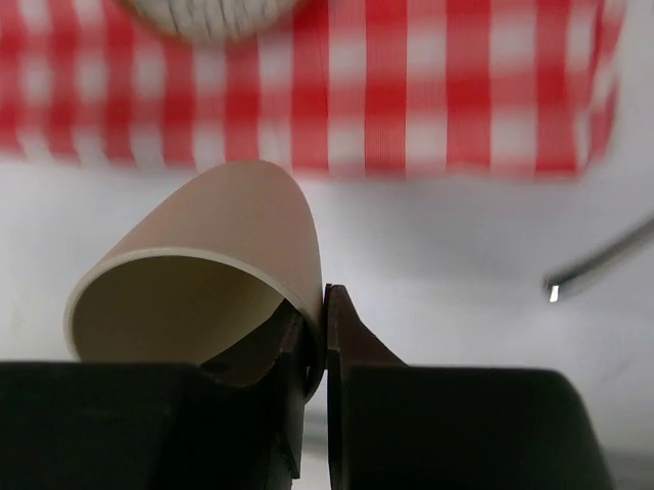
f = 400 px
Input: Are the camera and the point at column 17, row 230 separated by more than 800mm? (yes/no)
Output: No
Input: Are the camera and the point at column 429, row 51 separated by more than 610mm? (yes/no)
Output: No
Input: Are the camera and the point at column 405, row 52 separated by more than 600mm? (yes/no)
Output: No
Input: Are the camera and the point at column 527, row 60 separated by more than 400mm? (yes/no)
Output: No
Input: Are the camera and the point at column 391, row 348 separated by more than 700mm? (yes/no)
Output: No
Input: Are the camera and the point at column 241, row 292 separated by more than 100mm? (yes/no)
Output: Yes
